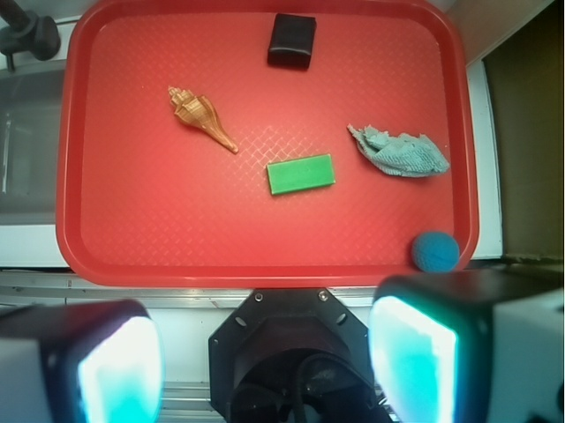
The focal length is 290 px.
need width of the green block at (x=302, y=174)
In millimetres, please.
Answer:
30 mm
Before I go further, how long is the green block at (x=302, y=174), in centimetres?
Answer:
6.4 cm
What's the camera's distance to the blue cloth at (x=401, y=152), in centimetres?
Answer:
26.7 cm
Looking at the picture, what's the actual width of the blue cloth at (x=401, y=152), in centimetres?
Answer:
4.1 cm
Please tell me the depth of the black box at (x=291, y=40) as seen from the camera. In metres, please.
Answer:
0.283 m
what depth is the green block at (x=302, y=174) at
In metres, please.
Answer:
0.278 m
